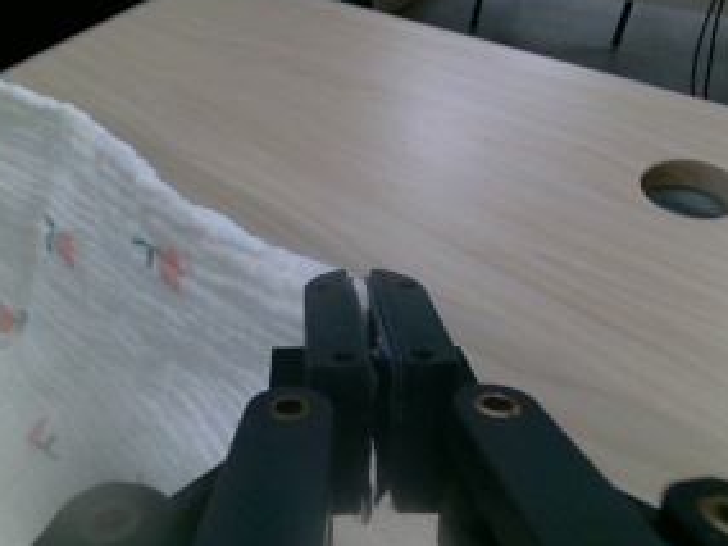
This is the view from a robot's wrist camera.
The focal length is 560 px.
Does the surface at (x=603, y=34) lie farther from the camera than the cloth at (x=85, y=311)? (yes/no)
Yes
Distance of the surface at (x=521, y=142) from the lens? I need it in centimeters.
Around 35.8 cm
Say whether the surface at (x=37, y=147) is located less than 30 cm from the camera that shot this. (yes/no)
Yes
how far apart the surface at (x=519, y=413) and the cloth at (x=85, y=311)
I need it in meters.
Around 0.208 m
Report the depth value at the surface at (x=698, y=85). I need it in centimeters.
Around 145.8 cm
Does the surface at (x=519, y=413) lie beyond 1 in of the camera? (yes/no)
Yes
